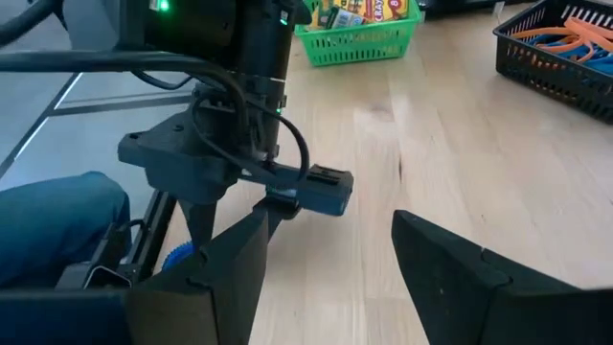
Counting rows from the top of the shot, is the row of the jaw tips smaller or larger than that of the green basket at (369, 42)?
Larger.
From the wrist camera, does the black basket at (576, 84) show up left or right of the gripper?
Right.
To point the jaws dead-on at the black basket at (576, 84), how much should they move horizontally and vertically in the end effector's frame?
25.1 centimeters right / 2.9 centimeters up.
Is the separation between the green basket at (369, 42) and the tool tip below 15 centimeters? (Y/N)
N
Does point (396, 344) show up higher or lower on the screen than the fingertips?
Lower.
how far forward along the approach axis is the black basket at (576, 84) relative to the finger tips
Approximately 21.4 centimeters.
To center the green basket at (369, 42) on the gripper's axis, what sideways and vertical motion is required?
7.0 centimeters right / 7.0 centimeters up.
